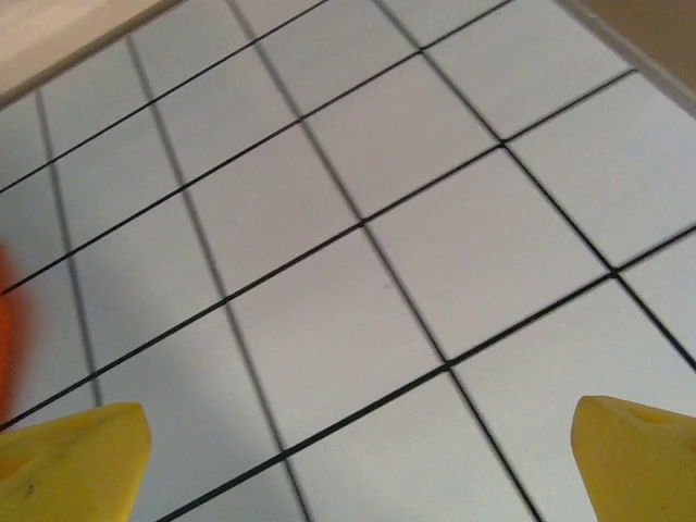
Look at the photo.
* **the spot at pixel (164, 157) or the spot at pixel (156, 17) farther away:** the spot at pixel (156, 17)
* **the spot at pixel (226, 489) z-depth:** 23 centimeters
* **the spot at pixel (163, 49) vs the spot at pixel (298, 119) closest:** the spot at pixel (298, 119)
